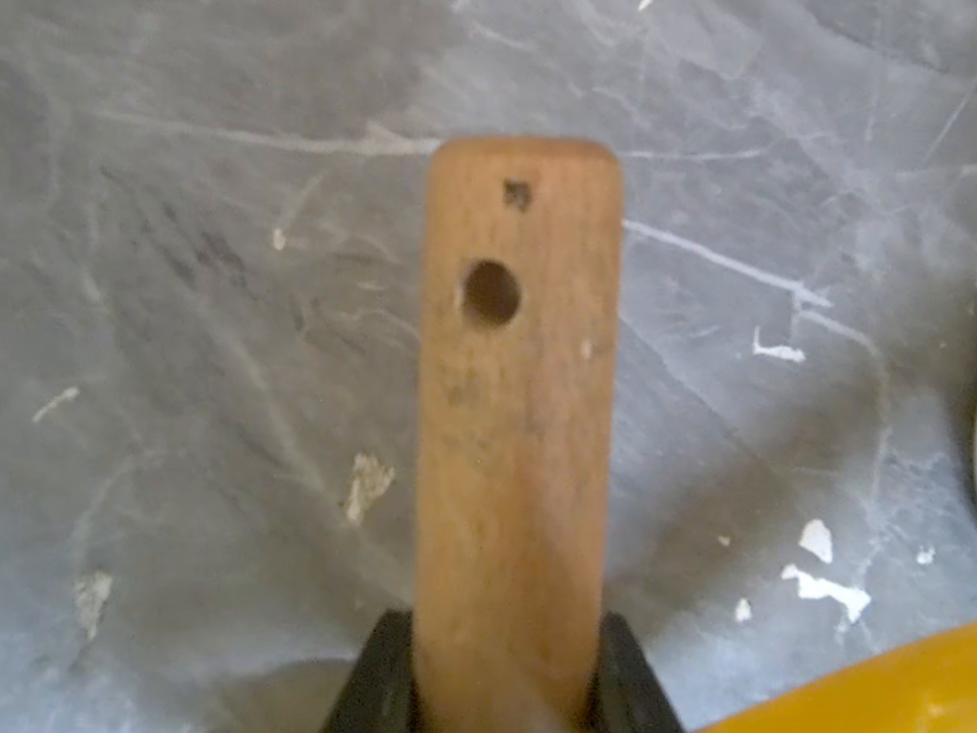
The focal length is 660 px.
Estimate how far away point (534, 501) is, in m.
0.073
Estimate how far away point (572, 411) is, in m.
0.073
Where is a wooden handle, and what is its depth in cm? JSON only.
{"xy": [520, 199], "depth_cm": 6.9}
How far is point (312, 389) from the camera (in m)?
0.111
